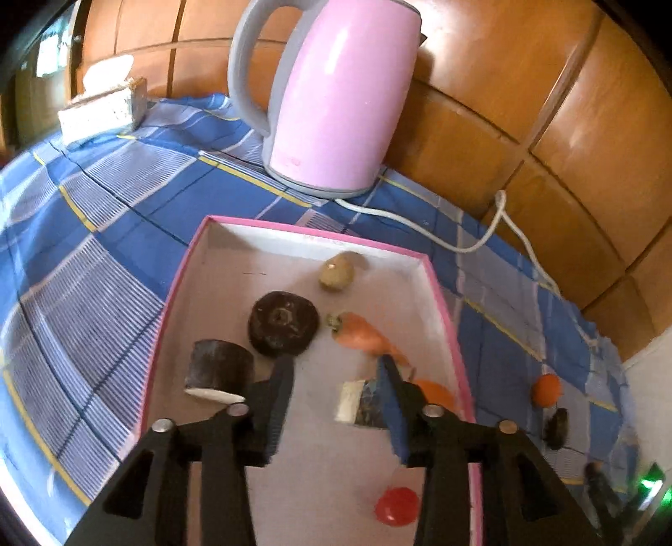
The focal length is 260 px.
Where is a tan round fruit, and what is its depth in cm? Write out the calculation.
Position in the image: (337, 273)
Opposite edges: (321, 284), (351, 264)
Span in the image = √((351 - 321)² + (284 - 264)²) = 36 px
Actual span ≈ 2.8 cm
Distance = focal length · actual span / span in the image = 260 · 2.8 / 36 = 20.2 cm
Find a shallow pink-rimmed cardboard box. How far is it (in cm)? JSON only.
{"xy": [437, 286], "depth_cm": 20.2}
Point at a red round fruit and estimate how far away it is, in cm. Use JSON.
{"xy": [397, 506], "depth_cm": 10.0}
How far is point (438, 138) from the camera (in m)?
0.34
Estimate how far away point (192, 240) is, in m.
0.15
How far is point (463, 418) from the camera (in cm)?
13.9
